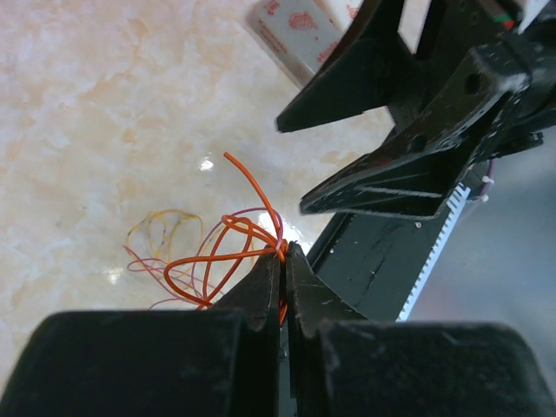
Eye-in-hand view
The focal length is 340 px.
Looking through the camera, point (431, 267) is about 42 centimeters away.
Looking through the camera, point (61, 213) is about 28 centimeters away.
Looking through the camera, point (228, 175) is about 34 centimeters away.
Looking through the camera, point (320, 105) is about 23 centimeters away.
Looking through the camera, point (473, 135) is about 14 centimeters away.
